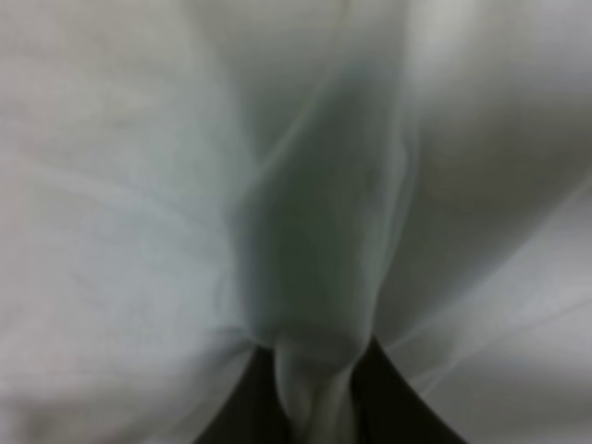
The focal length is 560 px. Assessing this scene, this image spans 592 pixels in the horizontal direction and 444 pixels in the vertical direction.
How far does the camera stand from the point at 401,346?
0.518ft

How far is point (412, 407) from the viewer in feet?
0.283

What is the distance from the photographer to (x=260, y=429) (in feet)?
0.282
